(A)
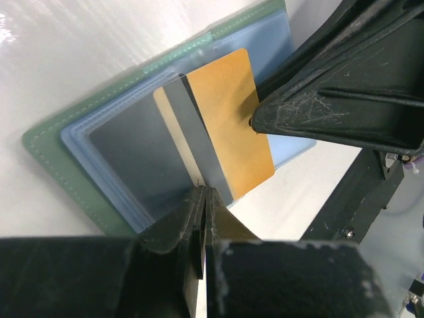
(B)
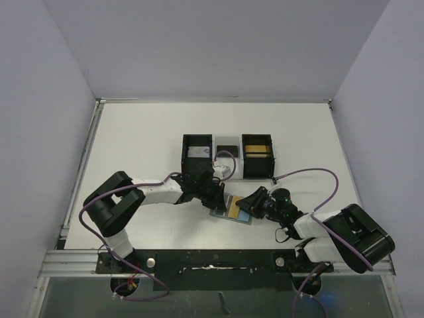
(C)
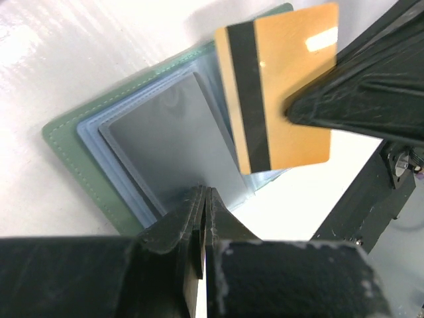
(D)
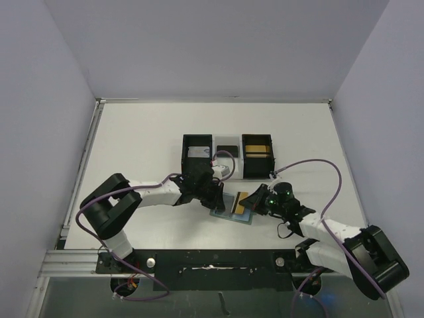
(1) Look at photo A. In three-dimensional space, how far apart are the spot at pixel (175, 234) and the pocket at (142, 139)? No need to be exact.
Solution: Around 6 cm.
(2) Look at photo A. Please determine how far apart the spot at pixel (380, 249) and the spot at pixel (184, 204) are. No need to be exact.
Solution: Around 40 cm.
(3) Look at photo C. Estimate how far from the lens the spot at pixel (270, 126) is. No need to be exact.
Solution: Around 14 cm.
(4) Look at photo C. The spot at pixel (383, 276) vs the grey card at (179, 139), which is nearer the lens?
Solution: The grey card at (179, 139).
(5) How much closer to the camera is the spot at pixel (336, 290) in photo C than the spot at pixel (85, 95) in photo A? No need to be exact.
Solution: 8 cm.
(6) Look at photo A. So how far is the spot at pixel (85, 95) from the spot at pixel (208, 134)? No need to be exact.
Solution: Around 6 cm.
